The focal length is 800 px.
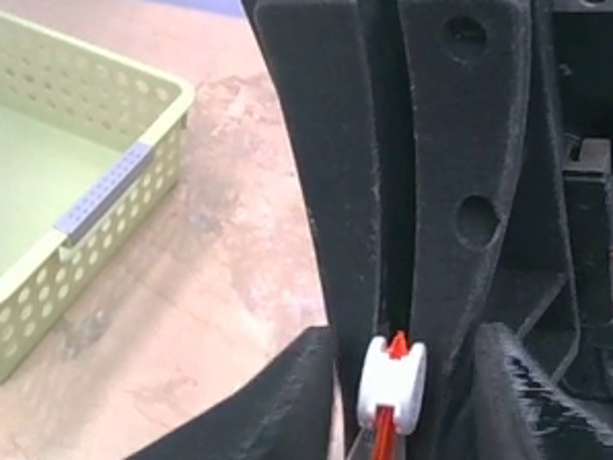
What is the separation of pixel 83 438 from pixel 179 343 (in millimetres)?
76

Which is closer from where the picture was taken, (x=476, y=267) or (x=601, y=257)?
(x=476, y=267)

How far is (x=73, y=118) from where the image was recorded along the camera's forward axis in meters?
0.603

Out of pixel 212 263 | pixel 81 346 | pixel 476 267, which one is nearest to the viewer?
pixel 476 267

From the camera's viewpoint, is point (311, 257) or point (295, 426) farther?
point (311, 257)

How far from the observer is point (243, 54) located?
705mm

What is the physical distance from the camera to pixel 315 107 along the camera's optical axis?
0.149 m

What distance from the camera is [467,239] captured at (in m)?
0.144

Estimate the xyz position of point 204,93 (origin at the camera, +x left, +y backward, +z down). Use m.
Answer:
(0.079, -0.664, -0.110)

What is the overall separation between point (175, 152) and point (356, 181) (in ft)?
1.381

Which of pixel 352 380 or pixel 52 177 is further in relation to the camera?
pixel 52 177

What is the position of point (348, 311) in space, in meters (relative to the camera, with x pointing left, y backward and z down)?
(-0.008, -0.156, 0.016)

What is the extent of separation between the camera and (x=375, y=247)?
15.1cm

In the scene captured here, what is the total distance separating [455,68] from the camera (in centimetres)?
13.4

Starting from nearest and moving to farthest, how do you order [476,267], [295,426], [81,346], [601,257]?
[295,426] → [476,267] → [601,257] → [81,346]

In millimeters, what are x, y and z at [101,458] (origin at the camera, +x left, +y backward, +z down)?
(106, -452, 122)

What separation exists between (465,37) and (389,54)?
0.69 inches

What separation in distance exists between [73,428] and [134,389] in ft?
0.123

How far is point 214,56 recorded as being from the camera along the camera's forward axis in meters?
0.700

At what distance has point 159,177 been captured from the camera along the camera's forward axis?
0.554m

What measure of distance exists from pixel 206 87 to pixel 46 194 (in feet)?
0.534

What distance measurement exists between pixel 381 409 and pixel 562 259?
0.184 feet

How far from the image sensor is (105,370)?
48.8 centimetres
